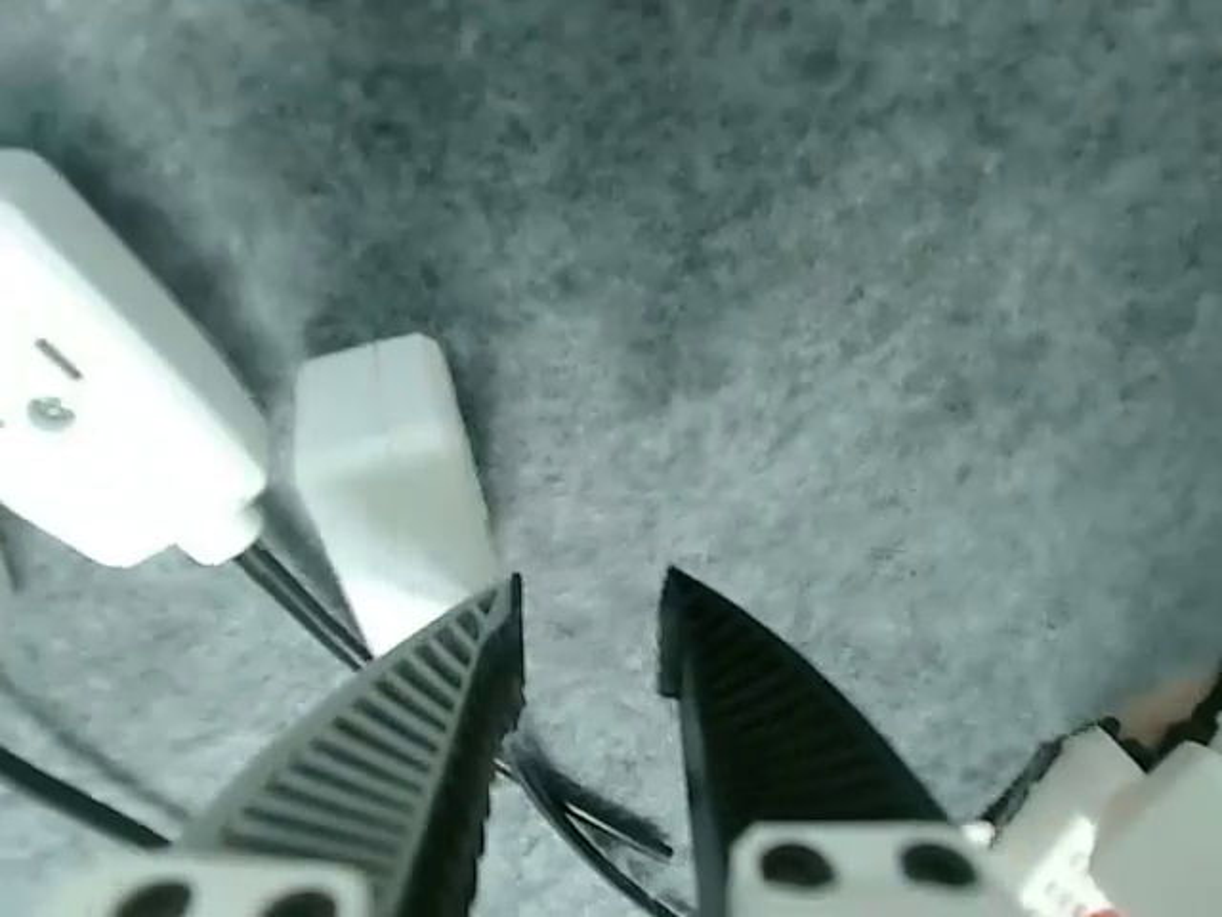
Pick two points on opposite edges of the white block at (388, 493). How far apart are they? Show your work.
Actual size ≈ 2.2 cm
Endpoints: (307, 516), (477, 470)
Size in the image = sqrt((477 - 307)^2 + (516 - 470)^2) = 176 px
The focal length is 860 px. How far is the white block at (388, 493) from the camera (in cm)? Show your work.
Distance from the camera = focal length * actual size / size in the image = 860 * 2.2 / 176 = 10.8 cm
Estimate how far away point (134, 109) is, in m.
0.111
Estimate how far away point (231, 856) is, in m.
0.076
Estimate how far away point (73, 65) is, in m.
0.107
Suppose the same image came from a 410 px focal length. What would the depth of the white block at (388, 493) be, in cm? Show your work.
Distance from the camera = focal length * actual size / size in the image = 410 * 2.2 / 176 = 5.1 cm
